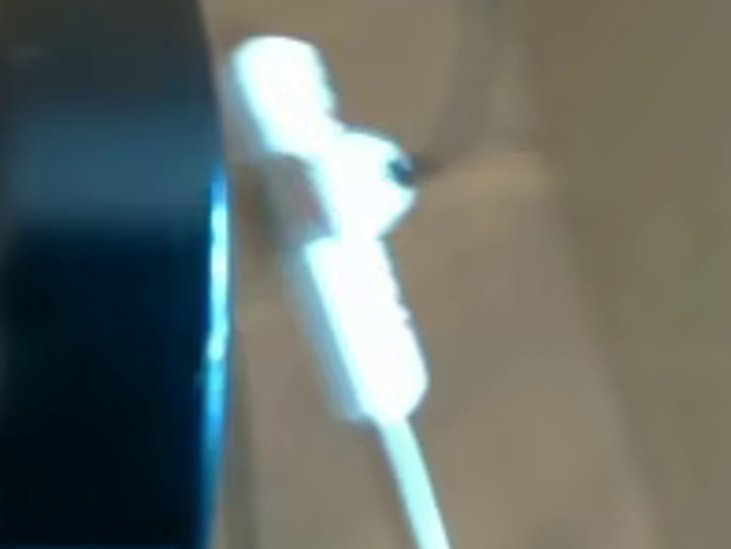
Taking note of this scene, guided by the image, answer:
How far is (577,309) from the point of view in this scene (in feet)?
3.242

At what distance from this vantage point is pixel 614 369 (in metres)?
1.025

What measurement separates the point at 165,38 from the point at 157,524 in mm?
24

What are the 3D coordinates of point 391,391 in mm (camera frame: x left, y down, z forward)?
(-11, 63, 665)

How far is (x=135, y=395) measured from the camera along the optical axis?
5.2 cm

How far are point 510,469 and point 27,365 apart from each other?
0.797 metres

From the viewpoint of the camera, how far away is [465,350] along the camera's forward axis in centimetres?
81.0

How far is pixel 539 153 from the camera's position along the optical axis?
3.221 feet

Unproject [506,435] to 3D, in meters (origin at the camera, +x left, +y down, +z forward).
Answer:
(-0.089, 0.108, 0.834)

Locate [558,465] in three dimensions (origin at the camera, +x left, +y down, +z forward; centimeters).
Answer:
(-13.2, 13.7, 89.7)

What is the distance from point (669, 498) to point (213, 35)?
1.979 feet

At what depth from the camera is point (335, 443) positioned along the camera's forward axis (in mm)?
652

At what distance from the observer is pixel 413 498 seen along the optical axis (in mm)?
707

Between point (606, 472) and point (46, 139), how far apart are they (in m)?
0.959

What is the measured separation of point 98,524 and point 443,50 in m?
0.837

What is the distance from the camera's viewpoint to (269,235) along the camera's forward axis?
637 millimetres

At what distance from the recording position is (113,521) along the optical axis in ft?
0.176
